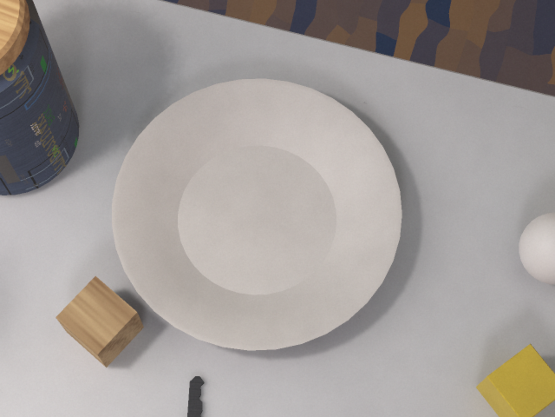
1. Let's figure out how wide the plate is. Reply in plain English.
Around 6.3 in, I'd say.
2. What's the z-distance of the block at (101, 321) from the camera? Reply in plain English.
The camera is 20.9 in from the block at (101, 321).
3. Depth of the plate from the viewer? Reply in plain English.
Approximately 22.9 in.
